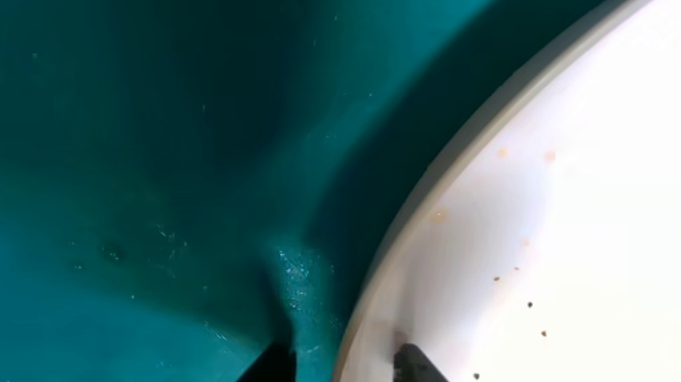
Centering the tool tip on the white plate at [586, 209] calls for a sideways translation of 4.8 cm to the right.
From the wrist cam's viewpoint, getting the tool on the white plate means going up.
